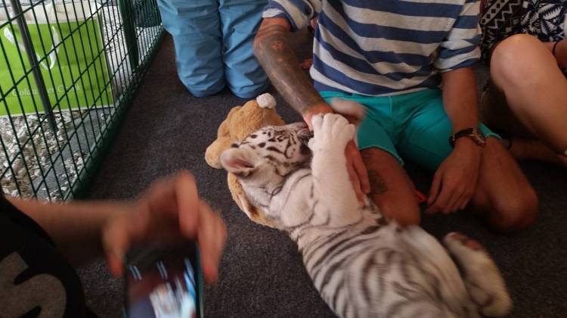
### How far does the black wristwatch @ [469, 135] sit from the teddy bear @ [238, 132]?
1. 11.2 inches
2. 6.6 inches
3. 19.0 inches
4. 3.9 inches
3

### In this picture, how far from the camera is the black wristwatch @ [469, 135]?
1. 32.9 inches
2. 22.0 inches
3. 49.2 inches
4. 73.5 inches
3

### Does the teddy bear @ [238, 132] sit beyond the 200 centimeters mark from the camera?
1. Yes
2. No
2

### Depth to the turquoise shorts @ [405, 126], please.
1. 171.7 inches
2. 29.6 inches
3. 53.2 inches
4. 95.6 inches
3

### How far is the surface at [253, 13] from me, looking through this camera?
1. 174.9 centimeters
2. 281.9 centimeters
1

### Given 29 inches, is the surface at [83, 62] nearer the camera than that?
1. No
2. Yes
1

